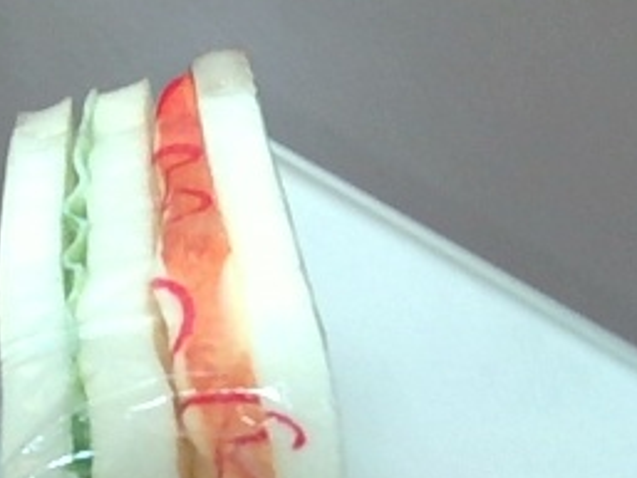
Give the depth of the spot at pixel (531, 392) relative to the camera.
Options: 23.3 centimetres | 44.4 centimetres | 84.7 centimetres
44.4 centimetres
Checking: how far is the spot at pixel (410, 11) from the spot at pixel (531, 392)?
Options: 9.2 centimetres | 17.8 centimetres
17.8 centimetres
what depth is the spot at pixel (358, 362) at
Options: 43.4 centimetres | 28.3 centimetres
43.4 centimetres
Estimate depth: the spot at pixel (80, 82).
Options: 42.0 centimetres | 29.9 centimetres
42.0 centimetres
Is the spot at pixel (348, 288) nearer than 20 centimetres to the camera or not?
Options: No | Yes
No
